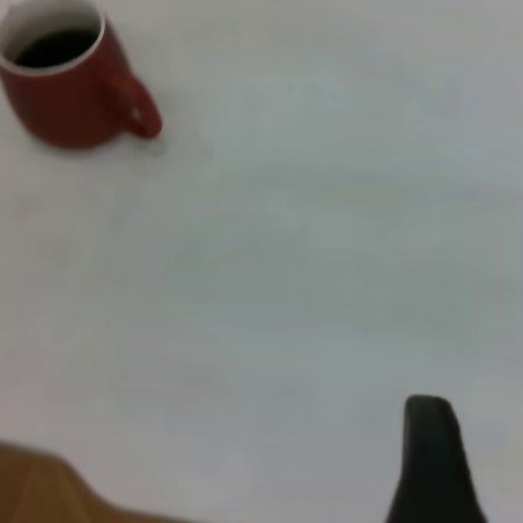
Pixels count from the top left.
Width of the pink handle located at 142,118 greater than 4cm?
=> no
